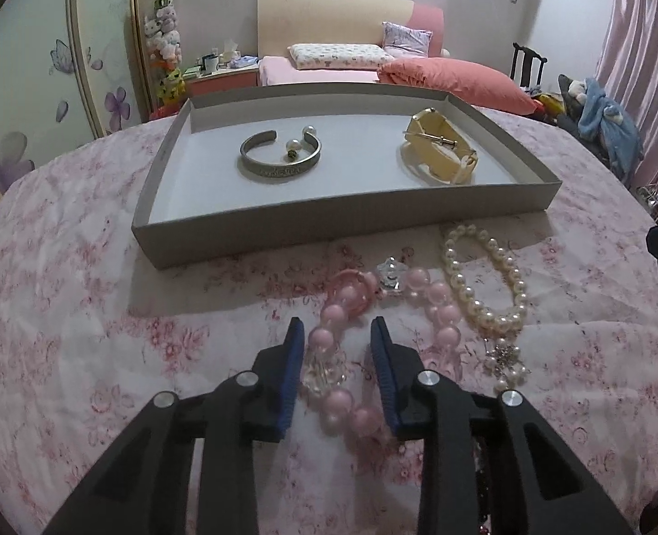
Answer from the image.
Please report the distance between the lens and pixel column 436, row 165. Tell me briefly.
Roughly 207 mm from the viewpoint.
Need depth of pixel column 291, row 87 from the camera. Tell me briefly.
The depth is 262 mm.
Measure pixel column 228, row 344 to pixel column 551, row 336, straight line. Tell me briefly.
I'd say 186 mm.
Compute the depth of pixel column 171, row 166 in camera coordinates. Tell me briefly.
Depth: 190 mm.
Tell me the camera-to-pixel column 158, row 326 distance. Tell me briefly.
The depth is 126 mm.
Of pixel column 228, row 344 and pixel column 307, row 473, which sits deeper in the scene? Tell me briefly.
The farther one is pixel column 228, row 344.
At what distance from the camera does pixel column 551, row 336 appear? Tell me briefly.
Approximately 131 mm.
